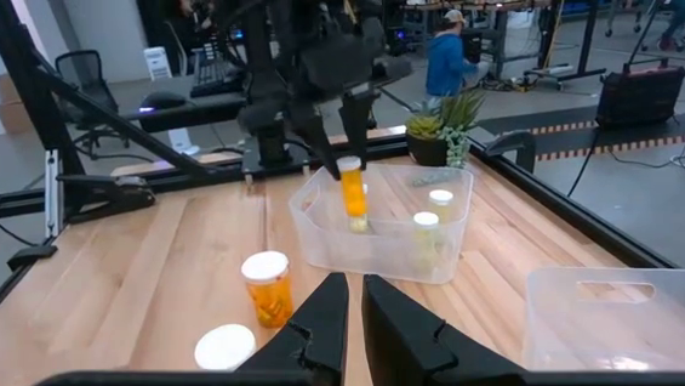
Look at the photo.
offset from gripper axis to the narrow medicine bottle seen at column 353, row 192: Right 24 millimeters, down 64 millimeters.
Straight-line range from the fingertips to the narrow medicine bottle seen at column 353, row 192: 316 millimeters.
